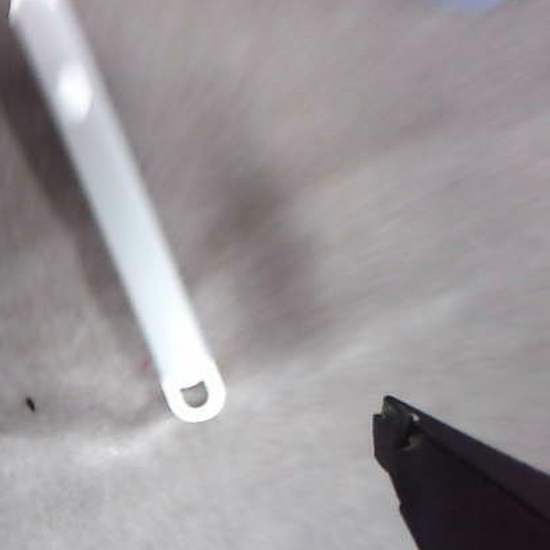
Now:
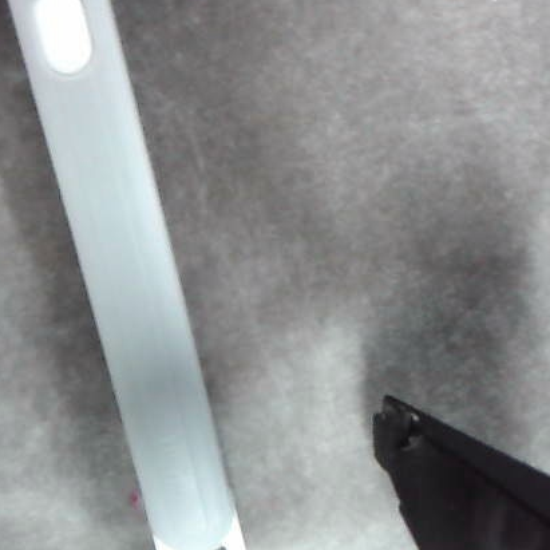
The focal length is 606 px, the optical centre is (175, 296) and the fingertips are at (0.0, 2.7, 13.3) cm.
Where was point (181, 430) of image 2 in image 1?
[171, 308]
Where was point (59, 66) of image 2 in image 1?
[74, 120]
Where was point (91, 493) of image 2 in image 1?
[120, 364]
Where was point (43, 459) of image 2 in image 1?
[87, 347]
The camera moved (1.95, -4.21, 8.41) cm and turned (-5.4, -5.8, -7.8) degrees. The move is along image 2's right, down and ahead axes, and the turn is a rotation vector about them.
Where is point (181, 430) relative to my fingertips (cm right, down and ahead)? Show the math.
Same point in image 1: (171, 308)
Lens distortion: small
With the camera's turn undone = (171, 308) rotated by (5.4, 5.8, 7.8) degrees = (235, 254)
Shift in y = 254 − 430 = -176 px
Pixels from centre = 254 − 296 = -42 px
Depth = (focal length × move down − pixels from centre × move ahead) / shift = (606 × (-4.21) − (-42) × 8.41) / (-176) = (-2551.26 − (-353.22)) / (-176) = -2198.04 / (-176) = 12.5 cm
Right of the camera = (x − centre x) × depth / focal length = (181 − 175) × 12.5 / 606 = 0.1 cm
Down from the camera = (y − centre y) × depth / focal length = (430 − 296) × 12.5 / 606 = 2.8 cm
From the fingertips = (right, down, depth) − fingertips = (0.1, 2.8, 12.5) − (0.0, 2.7, 13.3) = (0.1, 0.1, -0.8) cm
Is that point where the fingertips would close? yes
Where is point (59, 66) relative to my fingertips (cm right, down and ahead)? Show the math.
Same point in image 1: (74, 120)
Lens distortion: small
With the camera's turn undone = (74, 120) rotated by (5.4, 5.8, 7.8) degrees = (163, 50)
Shift in x = 163 − 59 = 104 px
Pixels from centre = 163 − 175 = -12 px
Depth = (focal length × move right − pixels from centre × move ahead) / shift = (606 × 1.95 − (-12) × 8.41) / 104 = (1181.7 − (-100.92)) / 104 = 1282.62 / 104 = 12.3 cm
Right of the camera = (x − centre x) × depth / focal length = (59 − 175) × 12.3 / 606 = -2.4 cm
Down from the camera = (y − centre y) × depth / focal length = (66 − 296) × 12.3 / 606 = -4.7 cm
From the fingertips = (right, down, depth) − fingertips = (-2.4, -4.7, 12.3) − (0.0, 2.7, 13.3) = (-2.4, -7.4, -1.0) cm
Is that point where the fingertips would close? no
